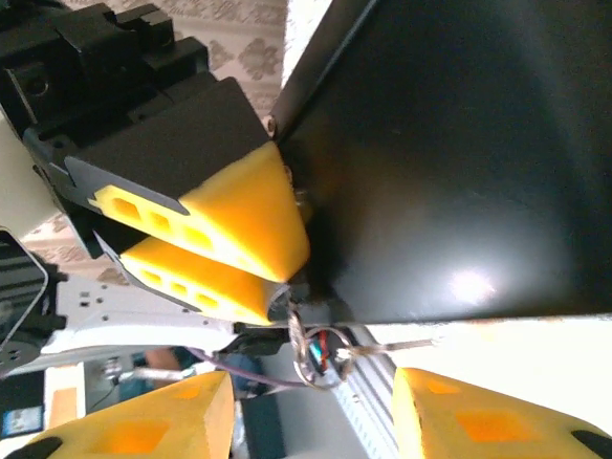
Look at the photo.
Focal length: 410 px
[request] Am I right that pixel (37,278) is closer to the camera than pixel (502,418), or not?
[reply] no
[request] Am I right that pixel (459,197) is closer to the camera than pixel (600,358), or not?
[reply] yes
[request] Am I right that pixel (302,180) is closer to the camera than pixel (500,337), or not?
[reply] yes
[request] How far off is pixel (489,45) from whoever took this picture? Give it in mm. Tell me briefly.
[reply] About 62 mm from the camera.
